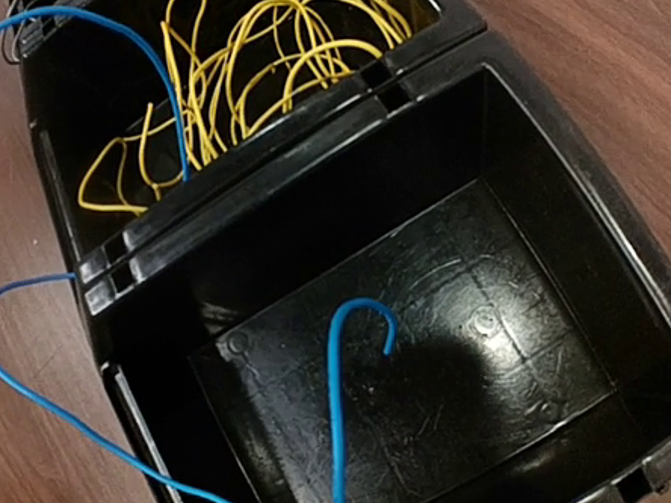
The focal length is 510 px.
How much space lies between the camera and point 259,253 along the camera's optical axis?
0.158m

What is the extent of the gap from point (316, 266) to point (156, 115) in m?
0.119

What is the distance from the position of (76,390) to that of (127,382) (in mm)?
82

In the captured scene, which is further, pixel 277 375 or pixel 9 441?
pixel 9 441

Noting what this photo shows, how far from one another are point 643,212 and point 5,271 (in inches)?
12.68

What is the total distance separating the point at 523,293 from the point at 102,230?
0.553 ft

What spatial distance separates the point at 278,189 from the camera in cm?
13.1

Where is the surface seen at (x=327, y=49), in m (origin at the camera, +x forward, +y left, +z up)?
(0.208, 0.003, 0.087)

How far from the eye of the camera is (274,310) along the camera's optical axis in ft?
0.667

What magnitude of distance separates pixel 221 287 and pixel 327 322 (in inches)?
1.94

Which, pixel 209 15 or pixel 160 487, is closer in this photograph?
pixel 160 487

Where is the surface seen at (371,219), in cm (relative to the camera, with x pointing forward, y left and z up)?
(17.9, -1.2, 1.1)

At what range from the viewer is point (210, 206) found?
134 mm

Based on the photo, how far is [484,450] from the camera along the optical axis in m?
0.172

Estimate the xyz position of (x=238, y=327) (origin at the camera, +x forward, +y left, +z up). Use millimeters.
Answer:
(205, 40, -31)

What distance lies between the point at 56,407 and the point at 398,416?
0.169 metres

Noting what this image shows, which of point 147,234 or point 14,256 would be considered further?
point 14,256

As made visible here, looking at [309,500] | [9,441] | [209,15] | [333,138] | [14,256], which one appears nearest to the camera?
[333,138]

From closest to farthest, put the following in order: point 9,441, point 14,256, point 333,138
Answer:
point 333,138 → point 9,441 → point 14,256

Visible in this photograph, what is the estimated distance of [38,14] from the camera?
0.572 feet

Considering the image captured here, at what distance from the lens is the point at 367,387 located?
18.9 centimetres

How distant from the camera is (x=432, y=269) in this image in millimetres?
192

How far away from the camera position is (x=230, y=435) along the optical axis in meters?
0.198
